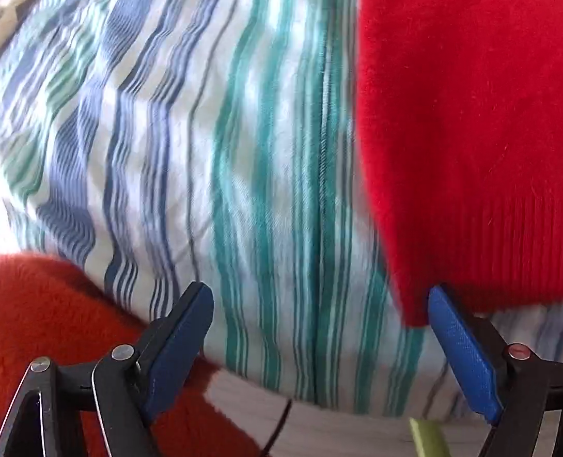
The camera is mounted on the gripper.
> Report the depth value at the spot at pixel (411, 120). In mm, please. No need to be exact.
120 mm
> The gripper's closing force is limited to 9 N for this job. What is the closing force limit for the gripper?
9 N
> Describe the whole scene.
A cloth with white, blue and green stripes fills much of the view, with a red ribbed fabric lying on it at the right. A fuzzy orange-red fabric is at the lower left, and a pale floor shows along the bottom. Two dark gripper fingers with blue pads reach in from the bottom corners.
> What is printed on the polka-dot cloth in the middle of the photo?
It has stripes, not polka dots.
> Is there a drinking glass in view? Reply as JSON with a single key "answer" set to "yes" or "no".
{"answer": "no"}
